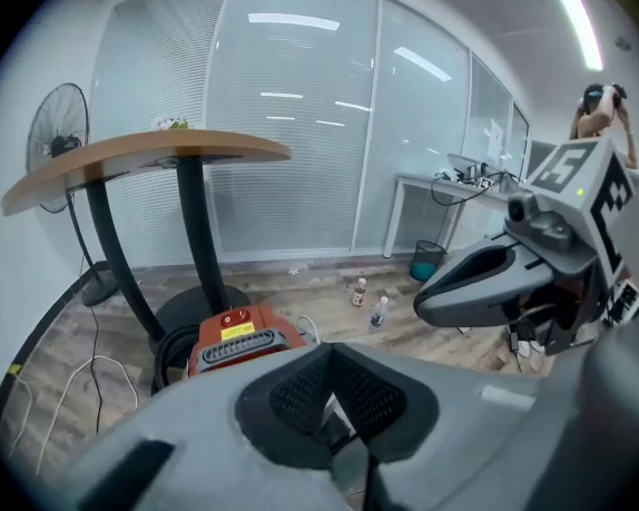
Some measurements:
which one closer to camera, the spot at pixel <254, 259> or the spot at pixel <265, 186>?
=> spot at pixel <265, 186>
Does the spot at pixel <333, 227> appear closer to the camera than the point at <199, 225> in this picture? Reply YES or NO.
=> NO.
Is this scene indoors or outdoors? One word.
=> Indoors
Depth estimate for the spot at pixel <190, 268>, please. Report lengths in inches. No need to be exact. Leave out the unit.
=> 45
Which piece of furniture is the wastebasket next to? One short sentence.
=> The wastebasket is next to the white desk by the glass wall.
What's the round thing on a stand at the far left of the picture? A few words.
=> A black standing fan
Report the depth value at the point at <243, 337>. Report lengths in inches. No need to be exact. Leave out the unit.
=> 9
